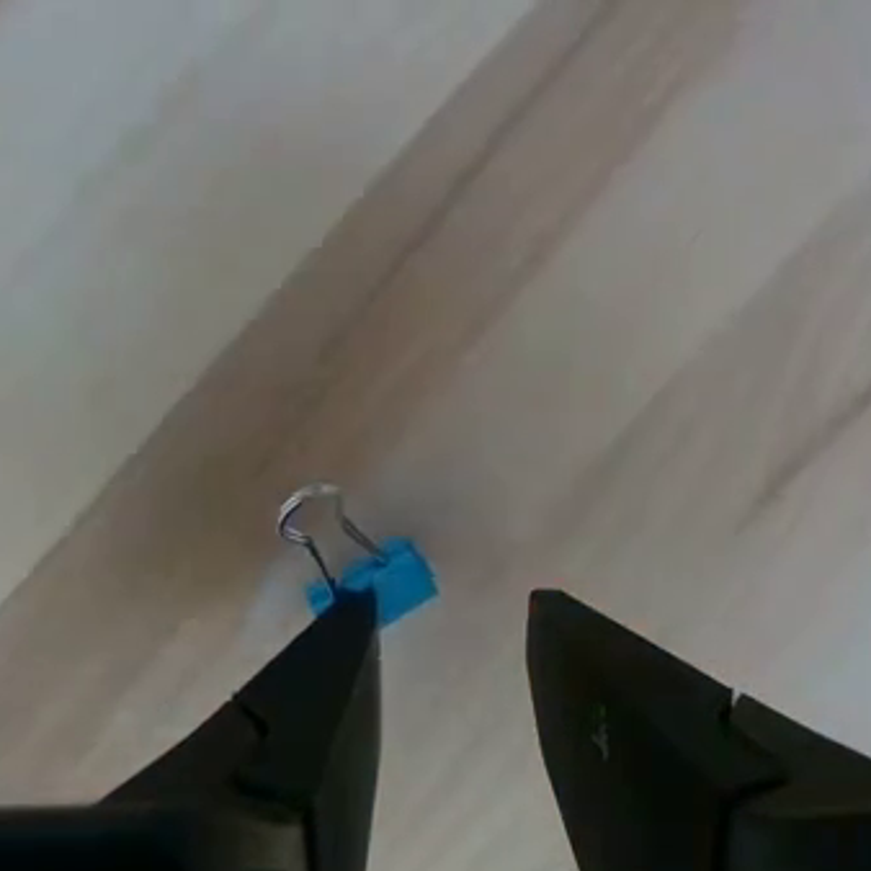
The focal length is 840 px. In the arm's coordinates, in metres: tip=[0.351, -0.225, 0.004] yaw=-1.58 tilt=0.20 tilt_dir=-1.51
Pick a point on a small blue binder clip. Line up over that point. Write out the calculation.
Small blue binder clip: pixel (369, 578)
Where the gripper would land: (448, 618)
Error right in the image: about -0.011 m
Error up in the image: about 0.008 m
Image right, in the arm's axes = (cos(yaw), sin(yaw)) = (cos(-1.58), sin(-1.58)) = (-0.009, -1.000)
Image up, in the arm's axes = (-sin(yaw), cos(yaw)) = (1.000, -0.009)
Move = error right * image right + error up * image up = -0.011 * (-0.009, -1.000) + 0.008 * (1.000, -0.009) = (0.008, 0.011) m
New position = tip + move = (0.351, -0.225) + (0.008, 0.011) = (0.359, -0.214) m
Length of the move = sqrt(0.008^2 + 0.011^2) = 0.014 m
Lined up already (within 0.02 m)? 0.014 < 0.02, so yes
